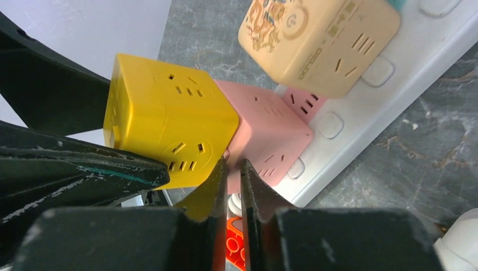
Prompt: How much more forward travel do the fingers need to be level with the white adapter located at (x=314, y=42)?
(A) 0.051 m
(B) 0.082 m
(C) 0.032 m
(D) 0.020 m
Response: D

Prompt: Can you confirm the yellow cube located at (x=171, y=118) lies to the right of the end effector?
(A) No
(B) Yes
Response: A

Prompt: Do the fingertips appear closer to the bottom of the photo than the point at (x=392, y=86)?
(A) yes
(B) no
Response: A

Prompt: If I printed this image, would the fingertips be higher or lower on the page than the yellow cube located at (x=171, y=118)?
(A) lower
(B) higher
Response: A

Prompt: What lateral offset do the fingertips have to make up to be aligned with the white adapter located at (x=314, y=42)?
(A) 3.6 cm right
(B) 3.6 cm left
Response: A

